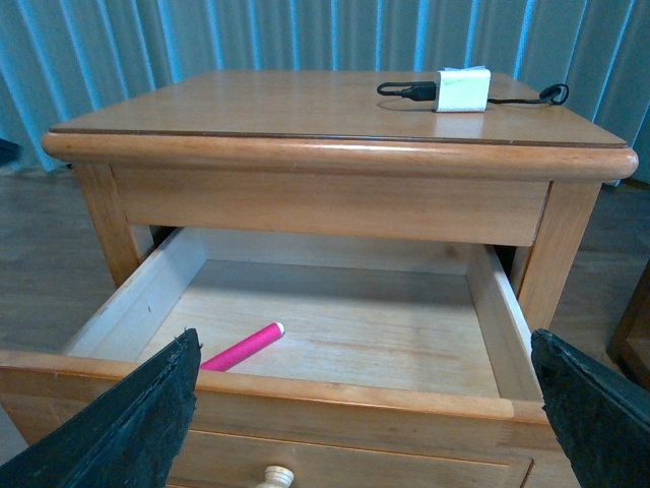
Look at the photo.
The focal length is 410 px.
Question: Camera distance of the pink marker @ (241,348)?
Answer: around 38.4 cm

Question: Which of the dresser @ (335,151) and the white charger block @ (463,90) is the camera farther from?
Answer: the white charger block

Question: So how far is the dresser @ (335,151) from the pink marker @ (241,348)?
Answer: around 20.4 cm

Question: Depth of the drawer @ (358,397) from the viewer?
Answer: around 22.1 cm

